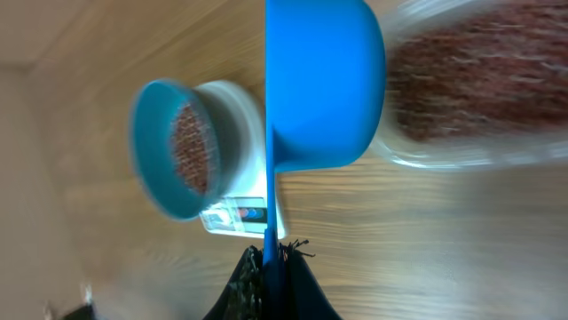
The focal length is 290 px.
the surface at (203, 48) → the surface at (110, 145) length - 14.8 inches.
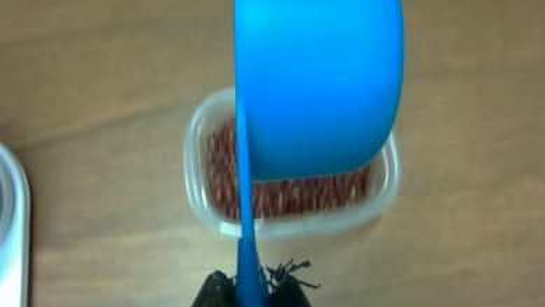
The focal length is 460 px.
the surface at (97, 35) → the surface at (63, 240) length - 7.9 inches.
